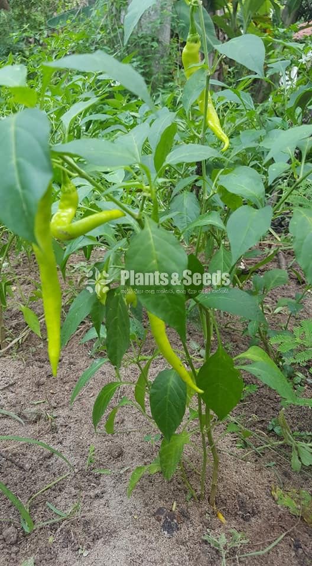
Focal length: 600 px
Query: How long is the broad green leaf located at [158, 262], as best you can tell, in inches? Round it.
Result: 3 inches, roughly.
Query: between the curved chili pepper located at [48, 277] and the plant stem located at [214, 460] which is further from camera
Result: It would be the plant stem.
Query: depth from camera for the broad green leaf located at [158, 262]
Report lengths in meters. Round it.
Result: About 0.42 meters.
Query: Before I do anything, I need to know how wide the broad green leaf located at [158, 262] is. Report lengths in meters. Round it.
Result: Around 0.04 meters across.
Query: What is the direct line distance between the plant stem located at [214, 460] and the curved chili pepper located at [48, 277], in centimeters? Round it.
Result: I get 37 centimeters.
